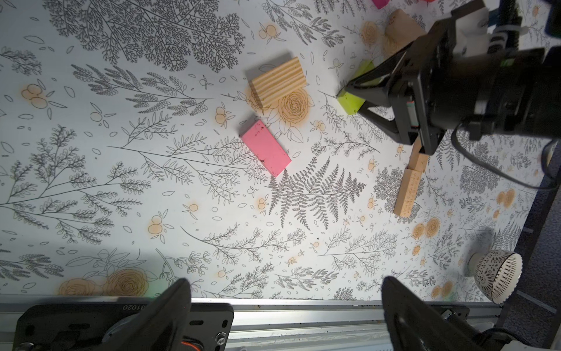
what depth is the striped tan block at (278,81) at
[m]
About 0.215 m from the camera.
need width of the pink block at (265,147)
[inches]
1.1 in or so.
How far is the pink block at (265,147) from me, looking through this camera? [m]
Approximately 0.224 m.
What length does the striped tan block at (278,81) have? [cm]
I'd guess 6.2 cm.
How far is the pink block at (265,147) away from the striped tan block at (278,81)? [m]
That's roughly 0.069 m.
